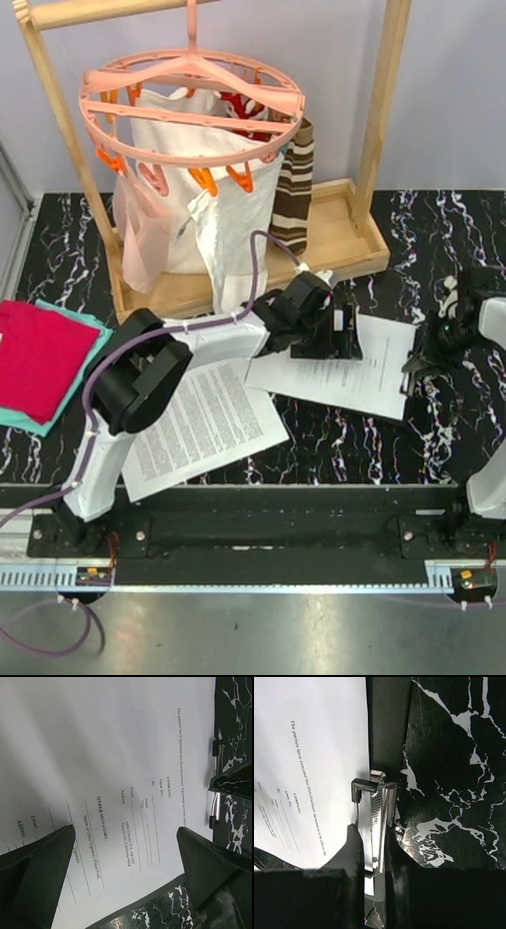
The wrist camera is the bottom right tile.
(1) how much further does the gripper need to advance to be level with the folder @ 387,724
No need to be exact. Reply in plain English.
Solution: 2 centimeters along the approach axis.
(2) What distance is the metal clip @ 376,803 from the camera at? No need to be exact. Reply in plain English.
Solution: Estimated at 14 centimeters.
